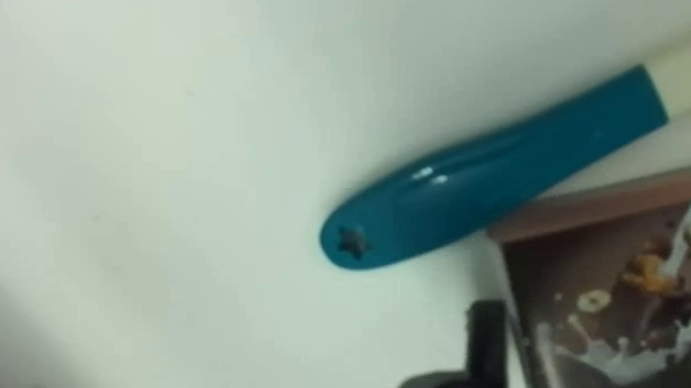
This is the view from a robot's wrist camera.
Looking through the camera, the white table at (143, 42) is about 16.5 centimetres away.
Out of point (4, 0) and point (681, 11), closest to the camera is point (681, 11).
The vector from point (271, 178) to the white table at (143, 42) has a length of 3.5 centimetres.
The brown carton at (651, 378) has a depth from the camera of 14.5 centimetres.
